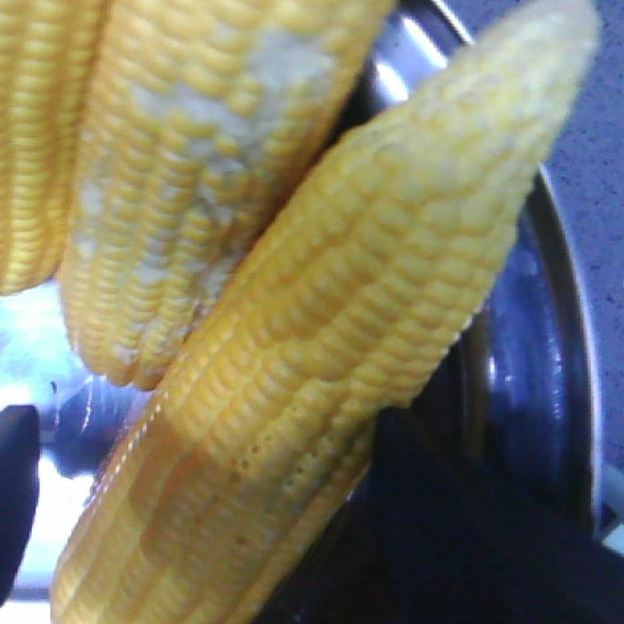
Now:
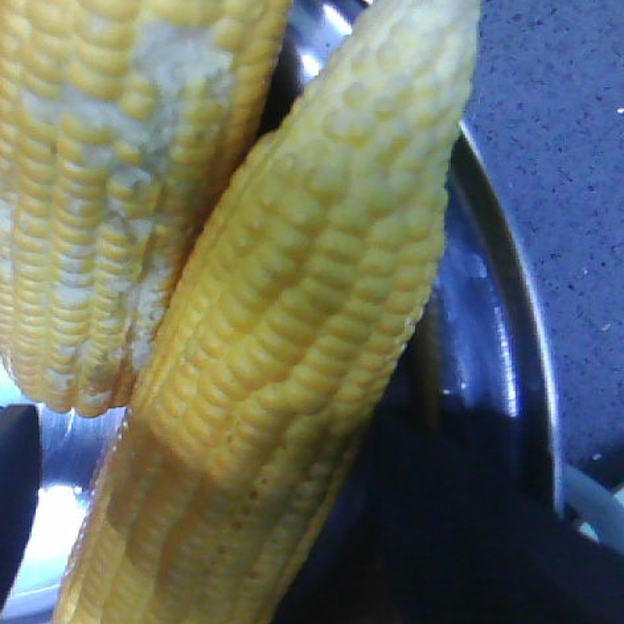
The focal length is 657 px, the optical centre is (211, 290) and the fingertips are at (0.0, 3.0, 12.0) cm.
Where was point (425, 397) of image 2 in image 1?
[471, 387]
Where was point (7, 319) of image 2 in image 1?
[80, 295]
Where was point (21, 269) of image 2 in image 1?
[104, 249]
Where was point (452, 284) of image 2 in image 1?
[504, 278]
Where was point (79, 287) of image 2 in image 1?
[158, 267]
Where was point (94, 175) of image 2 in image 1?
[190, 164]
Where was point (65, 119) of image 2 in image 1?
[173, 113]
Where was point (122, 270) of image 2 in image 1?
[200, 252]
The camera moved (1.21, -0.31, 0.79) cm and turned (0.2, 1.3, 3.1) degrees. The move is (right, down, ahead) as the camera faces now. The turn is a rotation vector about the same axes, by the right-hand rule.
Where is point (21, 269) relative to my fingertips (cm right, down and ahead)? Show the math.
In image 1: (104, 249)
Lens distortion: small
With the camera's turn undone = (104, 249) rotated by (-0.2, -1.3, -3.1) degrees = (87, 257)
Parallax in x = 87 - 21 = 66 px
Pixels from centre = 87 - 211 = -124 px
Depth = (focal length × move right - pixels from centre × move ahead) / parallax = (657 × 1.21 - (-124) × 0.79) / 66 = (794.97 - (-97.96)) / 66 = 892.93 / 66 = 13.5 cm
Right of the camera = (x - centre x) × depth / focal length = (21 - 211) × 13.5 / 657 = -3.9 cm
Down from the camera = (y - centre y) × depth / focal length = (269 - 290) × 13.5 / 657 = -0.4 cm
From the fingertips = (right, down, depth) - fingertips = (-3.9, -0.4, 13.5) - (0.0, 3.0, 12.0) = (-3.9, -3.4, 1.5) cm
Would the fingertips close on that exact spot? no
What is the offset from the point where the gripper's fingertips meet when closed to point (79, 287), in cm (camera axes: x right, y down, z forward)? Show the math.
In image 1: (158, 267)
Lens distortion: small
With the camera's turn undone = (158, 267) rotated by (-0.2, -1.3, -3.1) degrees = (142, 273)
Parallax in x = 142 - 79 = 63 px
Pixels from centre = 142 - 211 = -69 px
Depth = (focal length × move right - pixels from centre × move ahead) / parallax = (657 × 1.21 - (-69) × 0.79) / 63 = (794.97 - (-54.51)) / 63 = 849.48 / 63 = 13.5 cm
Right of the camera = (x - centre x) × depth / focal length = (79 - 211) × 13.5 / 657 = -2.7 cm
Down from the camera = (y - centre y) × depth / focal length = (287 - 290) × 13.5 / 657 = -0.1 cm
From the fingertips = (right, down, depth) - fingertips = (-2.7, -0.1, 13.5) - (0.0, 3.0, 12.0) = (-2.7, -3.1, 1.5) cm
Would the fingertips close on that exact spot? no
